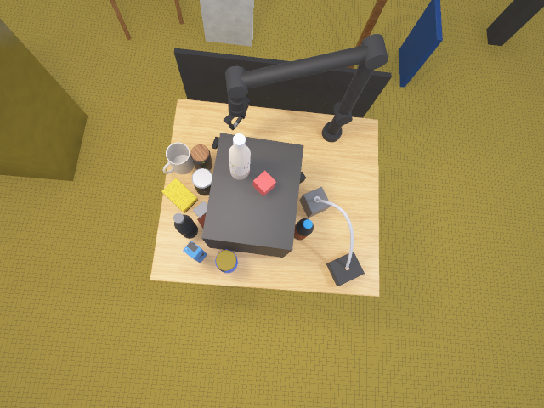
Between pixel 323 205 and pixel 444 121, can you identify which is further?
pixel 444 121

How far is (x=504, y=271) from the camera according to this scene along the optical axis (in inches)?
86.74

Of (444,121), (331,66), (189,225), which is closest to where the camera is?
(331,66)

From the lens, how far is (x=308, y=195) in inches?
48.53

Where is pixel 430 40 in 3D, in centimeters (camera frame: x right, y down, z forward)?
(95.9, -99.0, 207.3)

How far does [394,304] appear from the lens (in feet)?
6.871

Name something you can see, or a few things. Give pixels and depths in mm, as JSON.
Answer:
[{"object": "jar", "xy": [226, 261], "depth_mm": 1106}, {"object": "mug", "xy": [178, 156], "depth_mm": 1311}, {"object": "bottle", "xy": [239, 158], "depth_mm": 902}, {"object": "sponge", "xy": [180, 195], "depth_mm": 1247}]

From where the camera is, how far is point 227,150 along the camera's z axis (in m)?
1.074

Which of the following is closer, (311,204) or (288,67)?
(288,67)

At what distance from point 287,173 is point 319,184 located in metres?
0.296

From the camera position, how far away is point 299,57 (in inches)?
96.78

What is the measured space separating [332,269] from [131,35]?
86.04 inches

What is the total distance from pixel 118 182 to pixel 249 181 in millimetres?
1396

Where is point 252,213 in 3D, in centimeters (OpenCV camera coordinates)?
(-5.8, 2.9, 103.2)

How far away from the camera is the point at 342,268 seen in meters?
1.220

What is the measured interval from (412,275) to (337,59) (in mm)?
1656

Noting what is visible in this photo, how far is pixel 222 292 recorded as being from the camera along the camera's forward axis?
79.79 inches

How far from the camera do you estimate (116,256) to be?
2026 mm
